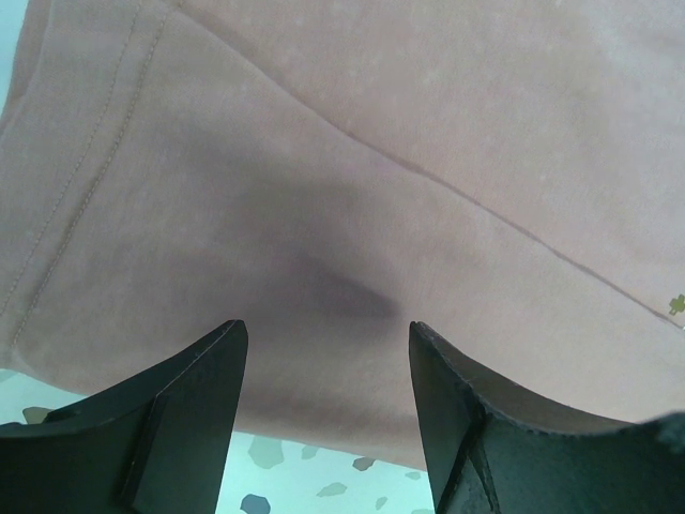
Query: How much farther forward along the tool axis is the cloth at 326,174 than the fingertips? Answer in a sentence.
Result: To be level with the cloth at 326,174, the gripper must still advance 4.2 cm.
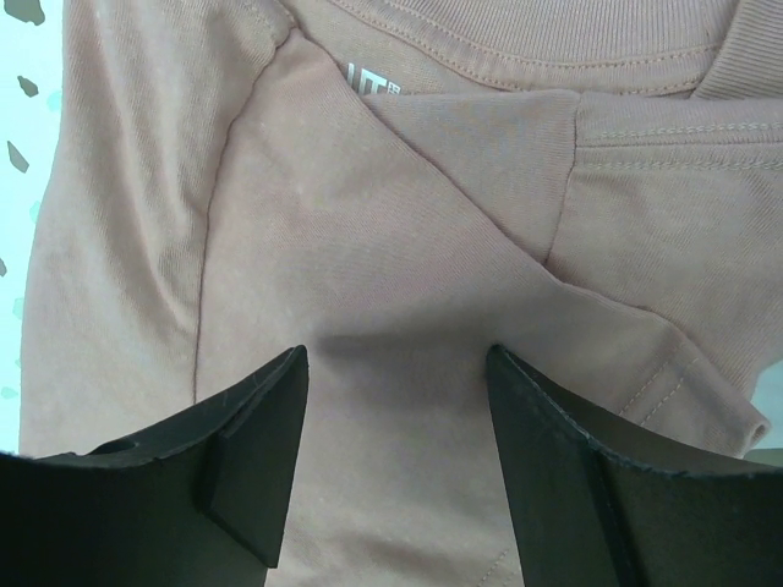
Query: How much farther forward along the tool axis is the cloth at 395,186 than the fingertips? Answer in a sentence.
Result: To be level with the cloth at 395,186, the gripper must still advance 3.6 cm.
